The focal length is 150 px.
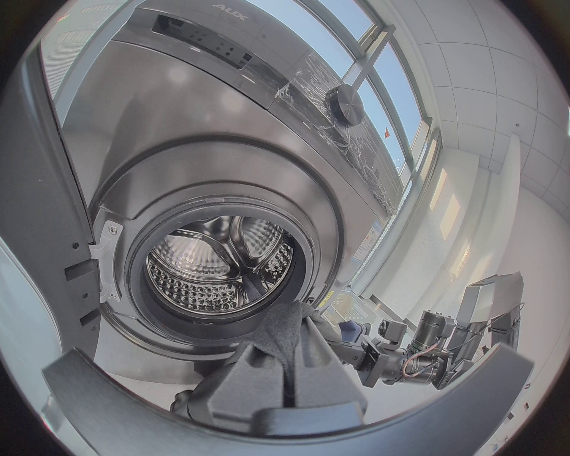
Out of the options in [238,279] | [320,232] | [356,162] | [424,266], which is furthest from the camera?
[424,266]

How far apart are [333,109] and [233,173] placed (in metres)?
0.150

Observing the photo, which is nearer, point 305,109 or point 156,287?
point 305,109

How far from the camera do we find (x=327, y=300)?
1.231 ft

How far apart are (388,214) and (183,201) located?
16.45 inches

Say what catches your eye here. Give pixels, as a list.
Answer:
- garment (279, 329)

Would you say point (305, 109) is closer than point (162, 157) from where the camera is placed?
No

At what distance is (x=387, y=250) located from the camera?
184.7 cm

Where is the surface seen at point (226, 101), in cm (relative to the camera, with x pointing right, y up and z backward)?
(-5.7, 12.4, -12.1)

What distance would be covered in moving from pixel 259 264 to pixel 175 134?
55.8 centimetres

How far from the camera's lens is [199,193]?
156 millimetres

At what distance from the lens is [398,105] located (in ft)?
3.668

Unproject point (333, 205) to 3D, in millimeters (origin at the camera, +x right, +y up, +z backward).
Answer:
(80, 35, -247)

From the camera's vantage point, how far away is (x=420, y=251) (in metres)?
1.657

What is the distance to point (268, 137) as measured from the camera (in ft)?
0.512

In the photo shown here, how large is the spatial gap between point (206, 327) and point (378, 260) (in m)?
2.187

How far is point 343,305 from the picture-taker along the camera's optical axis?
90.9 centimetres

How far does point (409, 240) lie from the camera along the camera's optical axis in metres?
1.776
